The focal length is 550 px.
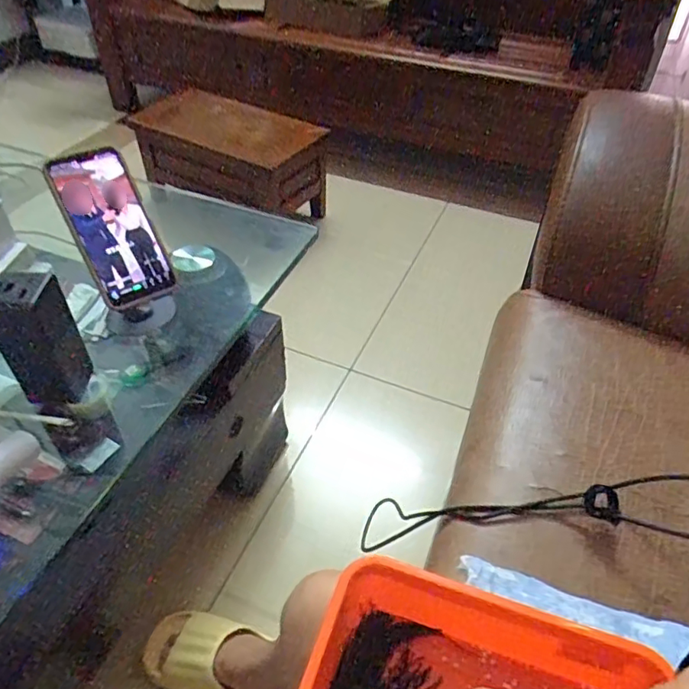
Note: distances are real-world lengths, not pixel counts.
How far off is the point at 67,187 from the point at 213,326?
310 millimetres

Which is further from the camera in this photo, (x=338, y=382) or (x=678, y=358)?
(x=338, y=382)

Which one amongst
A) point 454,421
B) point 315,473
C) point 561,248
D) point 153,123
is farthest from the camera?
point 153,123

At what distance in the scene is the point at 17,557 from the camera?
2.136 ft

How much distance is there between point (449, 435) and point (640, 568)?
0.859 meters

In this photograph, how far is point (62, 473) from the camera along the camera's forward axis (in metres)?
0.683

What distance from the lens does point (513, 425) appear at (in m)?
0.638

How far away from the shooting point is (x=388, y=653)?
0.391 metres

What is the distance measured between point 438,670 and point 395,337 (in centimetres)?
89.0

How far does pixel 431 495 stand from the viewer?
4.980 ft

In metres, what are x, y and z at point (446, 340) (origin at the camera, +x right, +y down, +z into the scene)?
(0.224, -0.009, 1.215)

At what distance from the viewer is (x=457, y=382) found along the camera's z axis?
1.263 metres

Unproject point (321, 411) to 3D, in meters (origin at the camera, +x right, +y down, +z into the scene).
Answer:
(-0.057, 0.170, 1.408)

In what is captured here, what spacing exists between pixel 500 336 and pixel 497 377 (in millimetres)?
80

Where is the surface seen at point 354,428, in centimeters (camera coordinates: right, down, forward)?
(2.5, 21.6, 143.1)

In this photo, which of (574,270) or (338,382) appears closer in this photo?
(574,270)

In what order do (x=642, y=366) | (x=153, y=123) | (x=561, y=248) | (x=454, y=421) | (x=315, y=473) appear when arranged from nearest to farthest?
(x=642, y=366) < (x=561, y=248) < (x=454, y=421) < (x=315, y=473) < (x=153, y=123)

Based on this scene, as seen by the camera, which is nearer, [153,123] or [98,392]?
[98,392]

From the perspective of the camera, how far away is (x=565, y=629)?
0.350m

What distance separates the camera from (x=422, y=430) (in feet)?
4.582

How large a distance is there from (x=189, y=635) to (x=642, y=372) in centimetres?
71.6

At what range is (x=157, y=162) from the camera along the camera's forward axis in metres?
1.826

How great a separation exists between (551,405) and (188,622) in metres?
0.607
